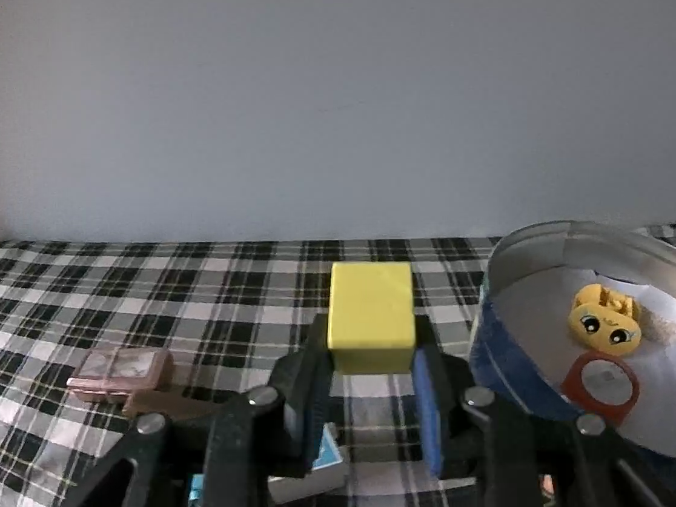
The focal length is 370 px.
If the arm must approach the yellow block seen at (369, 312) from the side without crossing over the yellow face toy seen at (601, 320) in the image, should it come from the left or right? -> Left.
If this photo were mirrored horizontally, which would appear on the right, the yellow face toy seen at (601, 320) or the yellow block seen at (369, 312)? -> The yellow block.
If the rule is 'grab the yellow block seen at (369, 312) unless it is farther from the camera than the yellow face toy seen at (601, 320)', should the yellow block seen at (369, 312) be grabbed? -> Yes.
